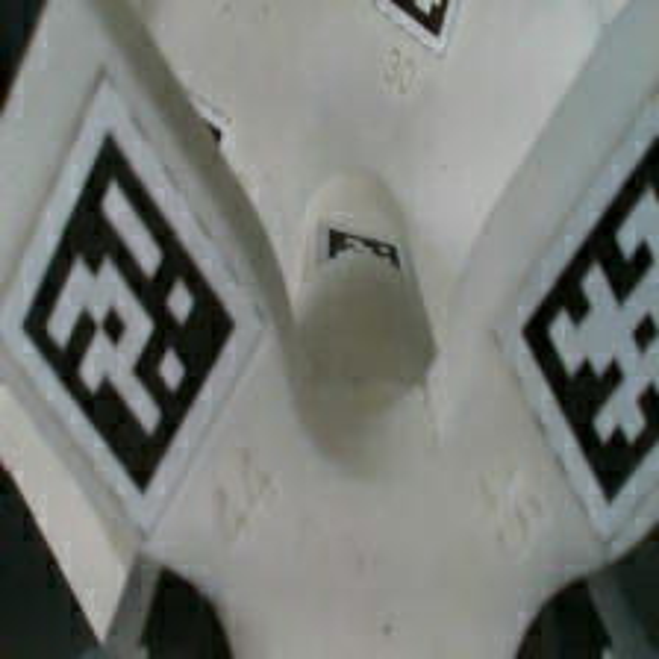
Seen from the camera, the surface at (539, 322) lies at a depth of 0.058 meters.
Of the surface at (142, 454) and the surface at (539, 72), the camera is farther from the surface at (539, 72).
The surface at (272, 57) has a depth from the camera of 0.160 meters.
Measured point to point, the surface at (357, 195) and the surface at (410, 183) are 0.023 meters apart.
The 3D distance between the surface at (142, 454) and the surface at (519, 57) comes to 0.147 meters.
